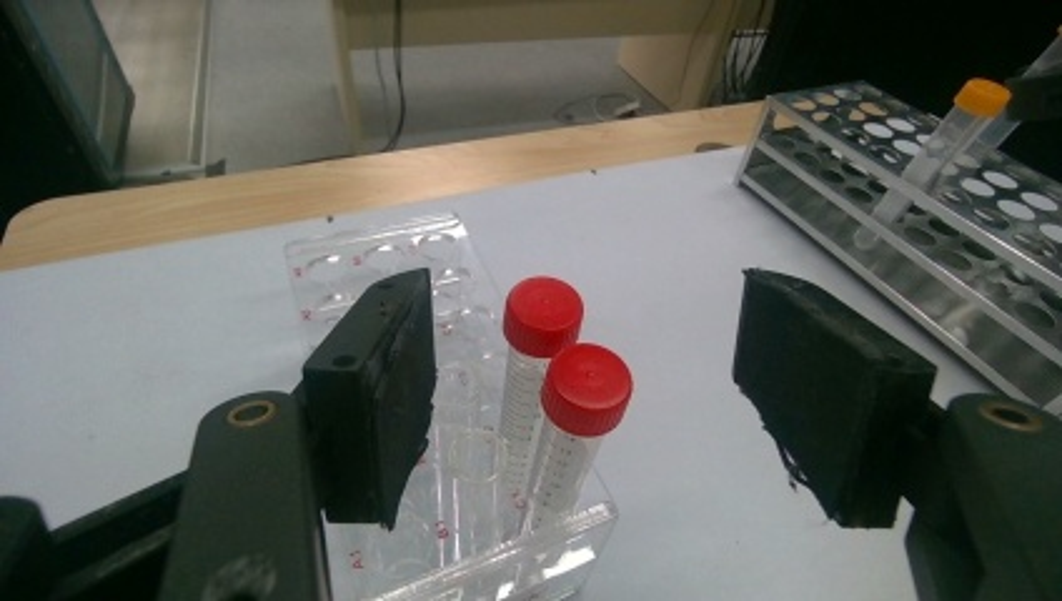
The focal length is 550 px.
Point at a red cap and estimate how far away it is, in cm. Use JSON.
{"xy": [587, 384], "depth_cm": 12.8}
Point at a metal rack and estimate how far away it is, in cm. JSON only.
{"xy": [963, 261], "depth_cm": 30.2}
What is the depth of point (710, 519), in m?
0.24
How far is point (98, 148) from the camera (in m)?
1.25
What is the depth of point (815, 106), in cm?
37.3
